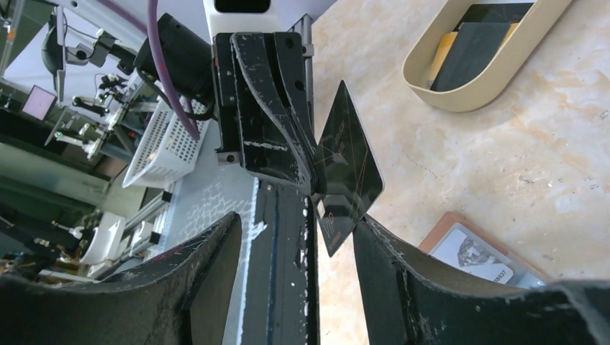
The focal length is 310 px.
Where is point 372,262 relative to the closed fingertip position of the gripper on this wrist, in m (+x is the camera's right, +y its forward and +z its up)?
(0.027, -0.041, -0.010)

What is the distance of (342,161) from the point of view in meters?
0.146

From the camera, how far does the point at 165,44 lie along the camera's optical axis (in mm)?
260

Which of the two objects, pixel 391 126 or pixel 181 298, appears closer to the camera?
pixel 181 298

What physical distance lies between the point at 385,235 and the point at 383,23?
0.461 metres

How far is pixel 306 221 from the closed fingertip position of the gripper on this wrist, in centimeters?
27.1

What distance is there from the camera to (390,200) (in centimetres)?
33.4

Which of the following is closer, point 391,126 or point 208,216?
point 391,126

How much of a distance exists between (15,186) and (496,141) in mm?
6158

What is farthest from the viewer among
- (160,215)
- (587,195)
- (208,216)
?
(160,215)

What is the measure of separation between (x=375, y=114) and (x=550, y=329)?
38.7cm

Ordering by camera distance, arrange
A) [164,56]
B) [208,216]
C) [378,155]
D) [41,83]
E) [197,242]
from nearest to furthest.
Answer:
[197,242] → [164,56] → [378,155] → [208,216] → [41,83]

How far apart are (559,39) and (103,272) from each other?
1.114m

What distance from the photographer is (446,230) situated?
0.888ft

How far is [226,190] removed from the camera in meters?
0.614

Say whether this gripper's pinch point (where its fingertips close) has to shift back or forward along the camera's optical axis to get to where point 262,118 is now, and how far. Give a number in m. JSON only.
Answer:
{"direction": "forward", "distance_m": 0.079}

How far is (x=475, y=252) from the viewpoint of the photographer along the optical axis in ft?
0.792

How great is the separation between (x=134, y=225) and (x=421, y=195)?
892 mm

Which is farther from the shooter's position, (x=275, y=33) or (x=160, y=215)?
(x=160, y=215)

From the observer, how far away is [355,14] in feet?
1.806

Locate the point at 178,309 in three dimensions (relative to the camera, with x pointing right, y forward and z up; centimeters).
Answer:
(-2.9, 7.2, -3.1)

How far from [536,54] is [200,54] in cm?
30.6

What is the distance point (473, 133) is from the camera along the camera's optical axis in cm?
29.6

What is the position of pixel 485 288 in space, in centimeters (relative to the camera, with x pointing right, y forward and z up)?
(3.5, 6.1, -2.2)

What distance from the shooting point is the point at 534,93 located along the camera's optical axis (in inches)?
10.62

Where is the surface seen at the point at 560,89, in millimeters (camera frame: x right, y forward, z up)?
(212, 256, 71)

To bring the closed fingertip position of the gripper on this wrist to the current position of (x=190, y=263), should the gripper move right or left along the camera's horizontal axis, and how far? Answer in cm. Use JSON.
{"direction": "left", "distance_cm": 2.7}
